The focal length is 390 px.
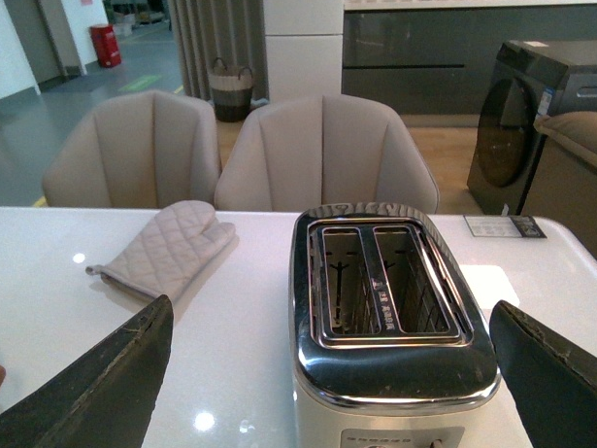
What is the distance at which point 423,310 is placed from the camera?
365mm

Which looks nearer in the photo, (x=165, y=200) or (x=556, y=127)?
(x=165, y=200)

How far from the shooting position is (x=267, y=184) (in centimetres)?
92.0

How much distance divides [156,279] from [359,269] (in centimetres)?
33.4

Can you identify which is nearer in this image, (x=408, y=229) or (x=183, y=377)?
(x=408, y=229)

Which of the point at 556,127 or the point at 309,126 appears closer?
the point at 309,126

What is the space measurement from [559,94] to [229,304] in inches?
63.78

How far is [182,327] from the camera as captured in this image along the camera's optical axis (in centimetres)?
54.5

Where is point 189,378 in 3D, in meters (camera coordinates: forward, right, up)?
(0.476, -0.135, -0.191)

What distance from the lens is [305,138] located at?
0.915 metres

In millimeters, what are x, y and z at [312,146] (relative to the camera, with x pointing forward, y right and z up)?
(922, 32, 185)

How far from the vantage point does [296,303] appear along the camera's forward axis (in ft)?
1.043

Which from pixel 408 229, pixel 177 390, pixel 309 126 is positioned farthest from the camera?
pixel 309 126

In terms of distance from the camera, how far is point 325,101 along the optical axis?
91.8cm

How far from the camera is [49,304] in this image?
1.926 ft

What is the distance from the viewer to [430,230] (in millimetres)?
404

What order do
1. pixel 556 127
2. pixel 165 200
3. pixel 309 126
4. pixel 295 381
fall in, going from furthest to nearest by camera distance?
pixel 556 127, pixel 165 200, pixel 309 126, pixel 295 381

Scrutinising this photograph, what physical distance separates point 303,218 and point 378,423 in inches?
9.02

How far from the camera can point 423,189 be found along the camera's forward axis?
84.7 centimetres

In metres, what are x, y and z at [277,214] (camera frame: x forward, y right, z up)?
(0.817, -0.045, 0.020)

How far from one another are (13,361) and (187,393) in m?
0.244

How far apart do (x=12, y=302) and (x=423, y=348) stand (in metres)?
0.618

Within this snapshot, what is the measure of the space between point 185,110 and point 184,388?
2.274ft
